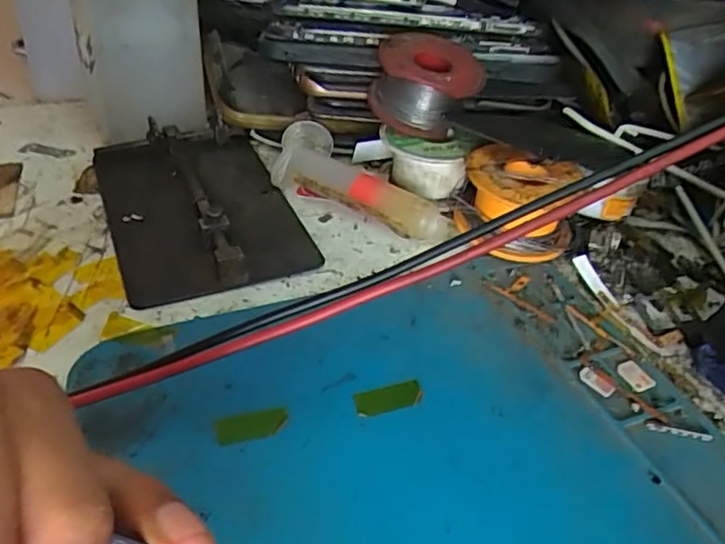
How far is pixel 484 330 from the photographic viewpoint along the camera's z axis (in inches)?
9.34

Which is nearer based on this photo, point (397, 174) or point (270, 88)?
point (397, 174)

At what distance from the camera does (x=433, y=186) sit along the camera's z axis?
0.30 meters

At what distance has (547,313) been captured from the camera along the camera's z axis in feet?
0.81

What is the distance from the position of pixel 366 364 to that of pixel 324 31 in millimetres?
194

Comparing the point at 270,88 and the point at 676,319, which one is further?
the point at 270,88

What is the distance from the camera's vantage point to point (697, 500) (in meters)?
0.19

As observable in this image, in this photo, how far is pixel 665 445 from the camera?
0.669 feet

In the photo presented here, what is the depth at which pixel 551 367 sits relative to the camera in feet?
0.74

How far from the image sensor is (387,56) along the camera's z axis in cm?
29.3

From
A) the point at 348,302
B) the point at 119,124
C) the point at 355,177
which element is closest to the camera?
the point at 348,302

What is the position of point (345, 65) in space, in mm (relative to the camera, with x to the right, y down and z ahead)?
(-9, -108, 322)

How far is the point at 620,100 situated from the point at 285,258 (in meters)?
0.18

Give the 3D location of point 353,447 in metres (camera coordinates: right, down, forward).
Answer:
(-0.003, 0.055, 0.192)

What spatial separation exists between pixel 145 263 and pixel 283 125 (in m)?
0.12

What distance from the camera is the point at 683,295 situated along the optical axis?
0.27 m

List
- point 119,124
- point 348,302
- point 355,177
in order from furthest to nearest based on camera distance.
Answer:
point 119,124
point 355,177
point 348,302

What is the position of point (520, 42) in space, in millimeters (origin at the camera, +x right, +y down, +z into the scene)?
(83, -120, 325)

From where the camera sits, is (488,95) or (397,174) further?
(488,95)

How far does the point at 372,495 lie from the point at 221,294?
10.0 centimetres

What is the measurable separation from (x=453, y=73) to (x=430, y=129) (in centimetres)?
2.8

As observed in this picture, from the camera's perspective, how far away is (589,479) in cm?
19.3

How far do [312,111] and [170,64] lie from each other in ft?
0.25
